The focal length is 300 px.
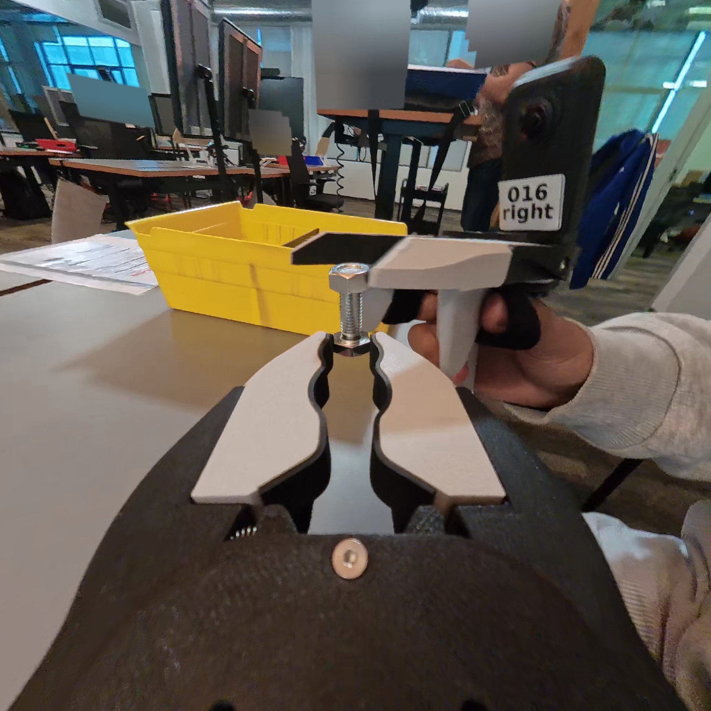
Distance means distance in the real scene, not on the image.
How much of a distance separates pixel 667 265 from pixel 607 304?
85.89 inches

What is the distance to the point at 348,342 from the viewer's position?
133mm

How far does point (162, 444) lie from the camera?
213 mm

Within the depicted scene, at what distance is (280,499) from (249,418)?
25 millimetres

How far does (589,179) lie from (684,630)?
2.05m

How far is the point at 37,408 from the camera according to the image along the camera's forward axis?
0.23 m

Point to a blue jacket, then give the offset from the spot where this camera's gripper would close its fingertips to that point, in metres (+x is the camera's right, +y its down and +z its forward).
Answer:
[616,200], offset (1.293, -0.761, 1.335)

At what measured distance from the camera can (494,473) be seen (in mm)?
68

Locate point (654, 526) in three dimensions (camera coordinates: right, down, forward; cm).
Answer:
(93.1, 53.1, 92.7)

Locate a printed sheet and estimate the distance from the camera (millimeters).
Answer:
(82, 263), 487 millimeters

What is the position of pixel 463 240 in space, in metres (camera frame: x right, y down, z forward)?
(0.040, -0.043, 0.110)

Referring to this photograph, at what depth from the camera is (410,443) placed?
7.5 centimetres

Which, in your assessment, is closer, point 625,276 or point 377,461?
point 377,461

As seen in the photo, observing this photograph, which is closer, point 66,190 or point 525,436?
point 525,436

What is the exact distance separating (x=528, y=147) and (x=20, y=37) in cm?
897.7

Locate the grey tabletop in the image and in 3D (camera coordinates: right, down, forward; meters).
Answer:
(96, 366), at (-0.243, 0.010, 0.279)

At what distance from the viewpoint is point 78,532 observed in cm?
16.3

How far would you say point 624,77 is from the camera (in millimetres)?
4120

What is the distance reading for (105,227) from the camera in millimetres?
3253

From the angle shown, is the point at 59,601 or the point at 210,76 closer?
the point at 59,601

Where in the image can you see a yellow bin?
(246, 277)
